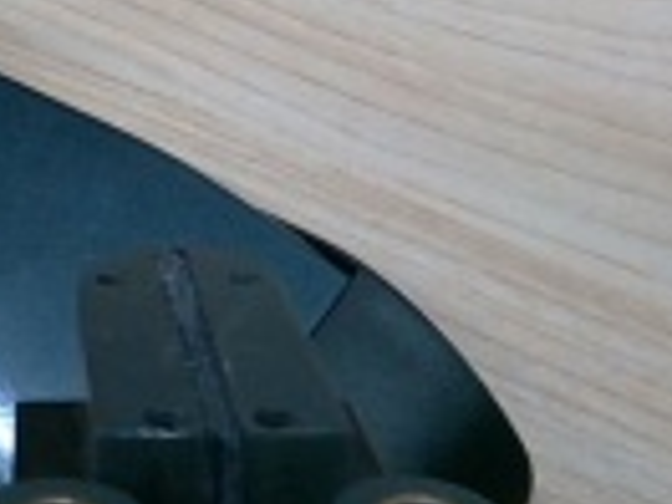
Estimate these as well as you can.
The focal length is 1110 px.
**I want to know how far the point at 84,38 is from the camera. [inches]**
6.8 inches

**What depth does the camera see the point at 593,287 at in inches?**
5.5 inches

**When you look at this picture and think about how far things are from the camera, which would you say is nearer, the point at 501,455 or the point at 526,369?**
The point at 501,455

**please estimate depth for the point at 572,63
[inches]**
6.4 inches

